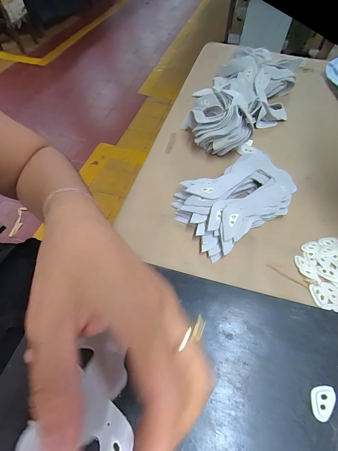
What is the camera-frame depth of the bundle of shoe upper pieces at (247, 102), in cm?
42.7
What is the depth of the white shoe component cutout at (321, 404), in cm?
18.6
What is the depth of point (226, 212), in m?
0.294
